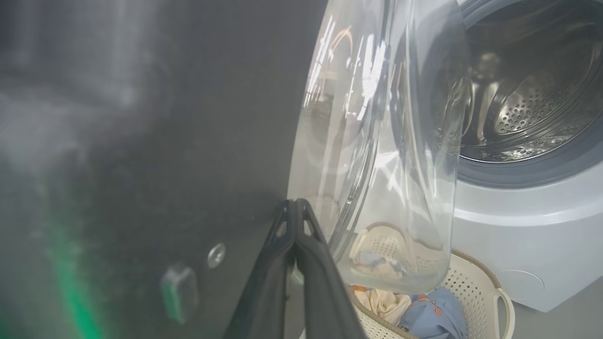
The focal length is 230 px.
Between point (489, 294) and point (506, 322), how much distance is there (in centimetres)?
7.0

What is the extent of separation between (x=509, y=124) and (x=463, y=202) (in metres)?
0.170

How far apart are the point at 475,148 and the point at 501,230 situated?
0.564 feet

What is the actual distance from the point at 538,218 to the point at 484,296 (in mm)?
185

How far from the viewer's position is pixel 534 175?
14.99 inches

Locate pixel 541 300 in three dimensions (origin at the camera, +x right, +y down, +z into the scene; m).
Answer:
(0.538, 0.307, 0.479)

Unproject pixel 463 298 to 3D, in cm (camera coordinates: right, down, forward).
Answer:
(35.8, 29.8, 49.1)

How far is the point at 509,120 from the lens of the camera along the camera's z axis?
0.389m

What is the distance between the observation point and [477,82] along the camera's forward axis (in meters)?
0.388

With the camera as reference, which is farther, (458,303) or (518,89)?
(458,303)

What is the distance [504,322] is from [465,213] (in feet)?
0.644

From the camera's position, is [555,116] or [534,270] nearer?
[555,116]

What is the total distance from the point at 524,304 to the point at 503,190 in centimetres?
32.7

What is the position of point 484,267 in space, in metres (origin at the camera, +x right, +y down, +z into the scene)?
(0.380, 0.215, 0.460)

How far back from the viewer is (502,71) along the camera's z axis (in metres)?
0.359

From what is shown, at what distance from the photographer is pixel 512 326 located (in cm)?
35.8

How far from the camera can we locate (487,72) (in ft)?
1.213

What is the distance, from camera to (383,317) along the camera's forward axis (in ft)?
1.476

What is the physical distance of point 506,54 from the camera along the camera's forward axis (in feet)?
1.120

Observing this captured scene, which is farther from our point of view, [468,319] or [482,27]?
[468,319]

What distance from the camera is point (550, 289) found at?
454mm
